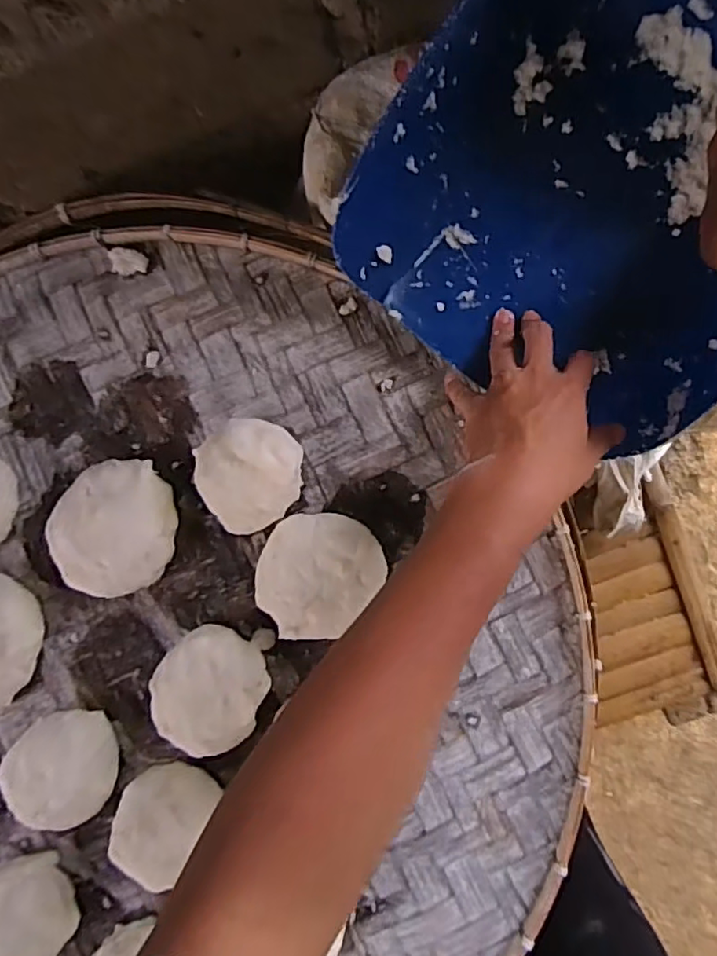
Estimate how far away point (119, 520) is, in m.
0.46
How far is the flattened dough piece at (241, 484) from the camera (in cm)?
48.6
